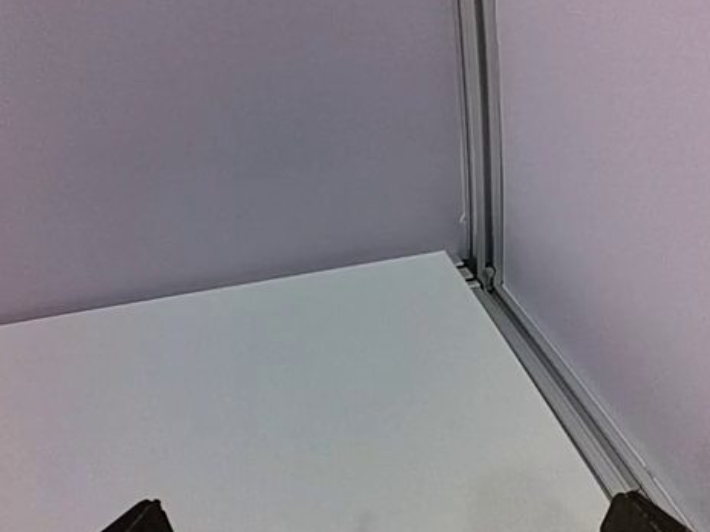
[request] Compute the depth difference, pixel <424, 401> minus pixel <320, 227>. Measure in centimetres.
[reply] -19.0 cm
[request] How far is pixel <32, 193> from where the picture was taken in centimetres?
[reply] 44.9 cm
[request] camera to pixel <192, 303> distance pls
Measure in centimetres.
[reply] 48.1 cm
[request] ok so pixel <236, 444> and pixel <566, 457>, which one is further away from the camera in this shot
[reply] Pixel <236, 444>
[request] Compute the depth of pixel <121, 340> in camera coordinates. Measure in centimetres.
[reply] 43.5 cm
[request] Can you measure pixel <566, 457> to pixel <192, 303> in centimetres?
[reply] 35.7 cm
